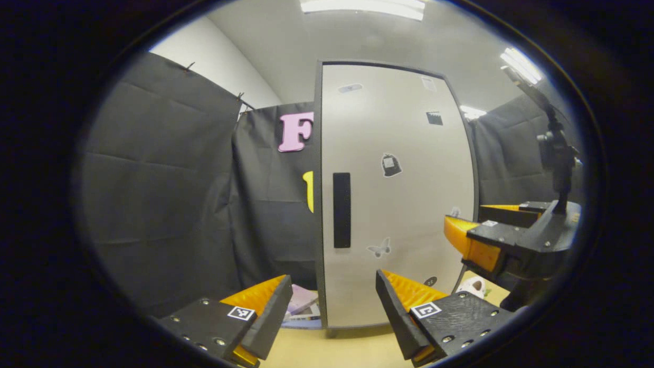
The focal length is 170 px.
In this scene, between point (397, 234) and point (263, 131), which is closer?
point (397, 234)

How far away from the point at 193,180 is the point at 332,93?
0.929 m

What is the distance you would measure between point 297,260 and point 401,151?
0.986m

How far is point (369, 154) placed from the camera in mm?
329

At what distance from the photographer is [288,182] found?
3.800 ft

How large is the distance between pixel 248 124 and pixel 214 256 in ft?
3.915

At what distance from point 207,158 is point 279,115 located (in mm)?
752

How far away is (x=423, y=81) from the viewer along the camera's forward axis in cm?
34.1

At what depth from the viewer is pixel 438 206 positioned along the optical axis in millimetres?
310

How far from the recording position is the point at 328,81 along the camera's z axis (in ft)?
1.168

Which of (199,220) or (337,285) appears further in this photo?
(199,220)

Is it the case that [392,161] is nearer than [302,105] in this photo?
Yes

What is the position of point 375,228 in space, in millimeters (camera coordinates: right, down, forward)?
(95, 99, 312)

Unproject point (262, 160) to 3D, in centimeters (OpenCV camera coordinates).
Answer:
(-47.7, -20.1, 117.8)

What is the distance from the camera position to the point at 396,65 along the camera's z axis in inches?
13.82

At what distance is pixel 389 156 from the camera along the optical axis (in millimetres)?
326

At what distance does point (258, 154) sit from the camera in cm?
118.8

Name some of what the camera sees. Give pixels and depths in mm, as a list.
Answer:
- handle (341, 209): 314 mm
